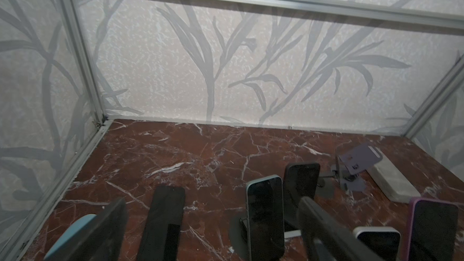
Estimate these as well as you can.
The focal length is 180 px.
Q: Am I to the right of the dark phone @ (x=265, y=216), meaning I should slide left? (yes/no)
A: no
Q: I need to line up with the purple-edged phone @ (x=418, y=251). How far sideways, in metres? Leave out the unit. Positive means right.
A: 0.324
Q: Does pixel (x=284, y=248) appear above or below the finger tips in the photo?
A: below
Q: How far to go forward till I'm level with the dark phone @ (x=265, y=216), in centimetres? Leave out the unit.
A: 13.0
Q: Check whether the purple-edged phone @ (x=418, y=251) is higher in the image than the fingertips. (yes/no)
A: no
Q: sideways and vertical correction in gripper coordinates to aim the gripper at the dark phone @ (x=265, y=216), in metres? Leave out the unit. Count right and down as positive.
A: (0.091, 0.206)
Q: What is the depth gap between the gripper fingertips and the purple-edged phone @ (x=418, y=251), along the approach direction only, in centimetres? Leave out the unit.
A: 9.0
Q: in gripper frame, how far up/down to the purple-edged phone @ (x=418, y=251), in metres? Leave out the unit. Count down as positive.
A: 0.227
